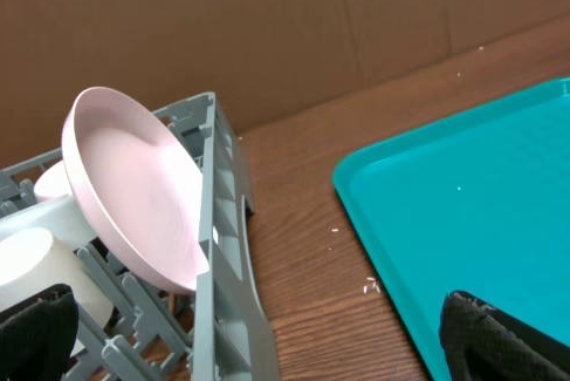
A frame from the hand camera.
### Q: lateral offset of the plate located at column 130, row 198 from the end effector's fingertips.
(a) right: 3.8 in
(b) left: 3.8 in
b

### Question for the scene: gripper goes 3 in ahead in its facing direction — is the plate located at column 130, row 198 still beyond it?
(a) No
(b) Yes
b

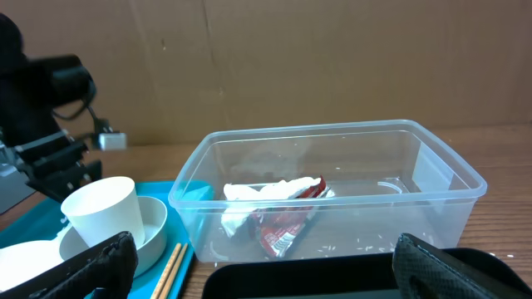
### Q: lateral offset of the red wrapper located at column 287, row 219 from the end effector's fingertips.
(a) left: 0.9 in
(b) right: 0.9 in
b

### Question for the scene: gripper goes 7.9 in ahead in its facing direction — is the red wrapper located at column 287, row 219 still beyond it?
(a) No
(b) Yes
a

